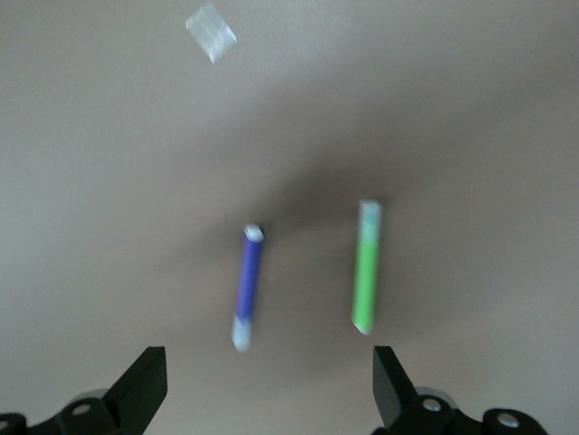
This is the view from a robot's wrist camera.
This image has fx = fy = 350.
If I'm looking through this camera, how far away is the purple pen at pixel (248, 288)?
Around 33 cm.
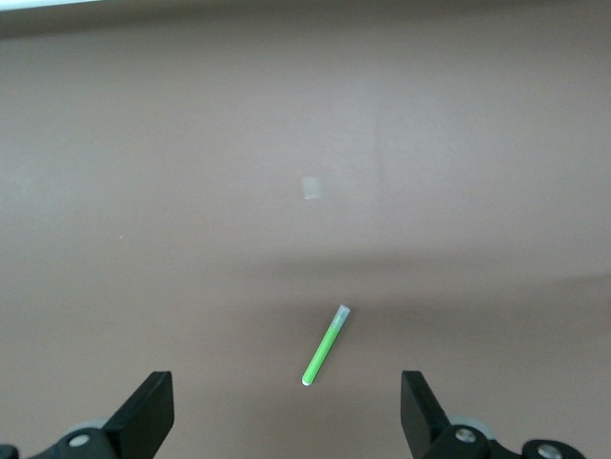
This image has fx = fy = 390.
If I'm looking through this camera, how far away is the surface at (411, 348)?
Around 55 cm.
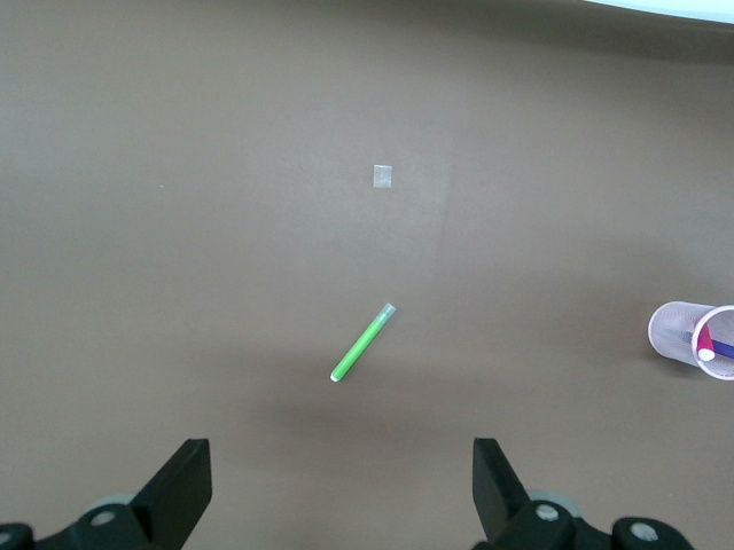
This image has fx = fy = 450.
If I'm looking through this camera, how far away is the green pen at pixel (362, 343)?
Around 61 cm.
